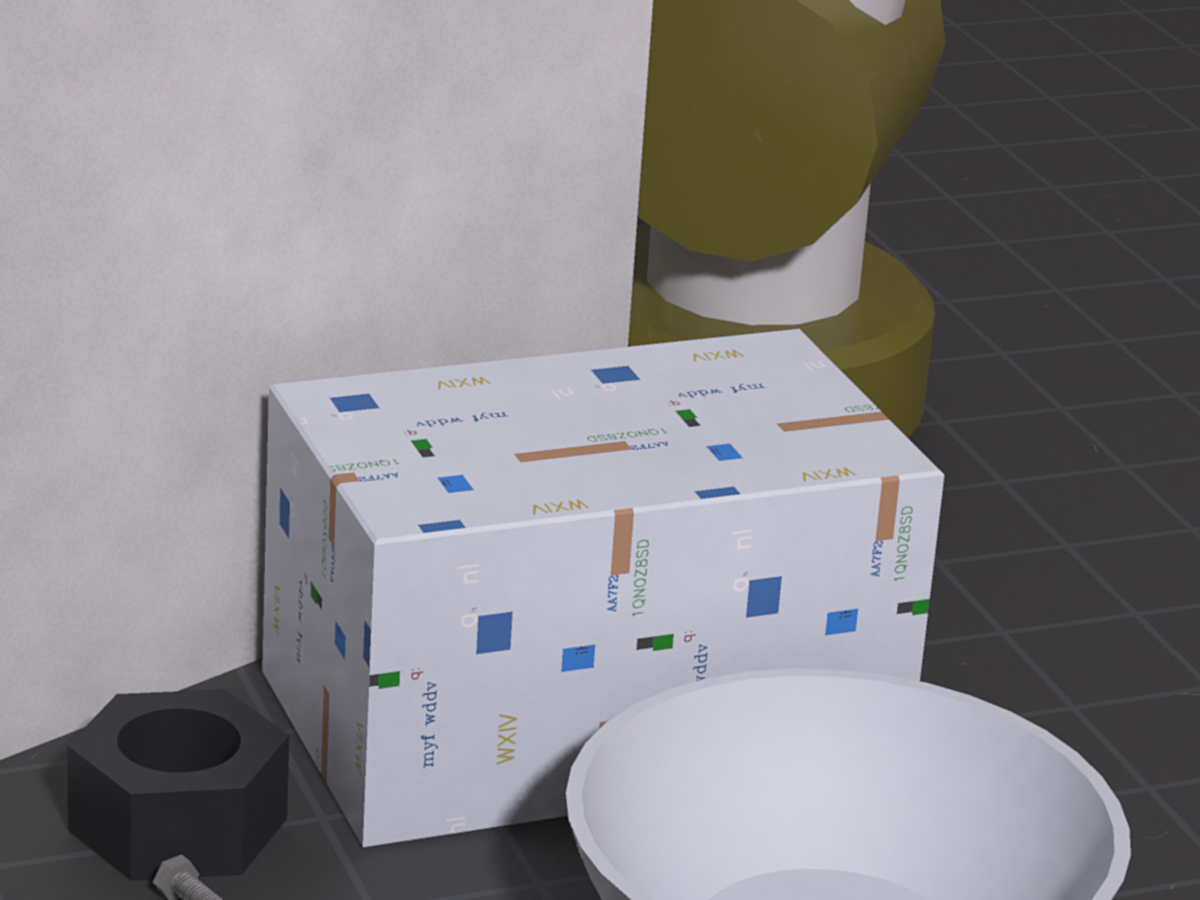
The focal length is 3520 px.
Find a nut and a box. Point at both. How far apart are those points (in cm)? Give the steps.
Nut: at (178, 782), depth ≈ 69.3 cm
Box: at (571, 559), depth ≈ 70.0 cm
Offset across the image ≈ 8.9 cm
Depth offset = 70.0 − 69.3 = 0.7 cm
Distance = √(offset across the image² + depth offset²) = √(8.9² + 0.7²) = 8.9 cm
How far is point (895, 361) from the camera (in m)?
0.87
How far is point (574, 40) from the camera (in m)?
0.78
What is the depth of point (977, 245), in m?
1.01
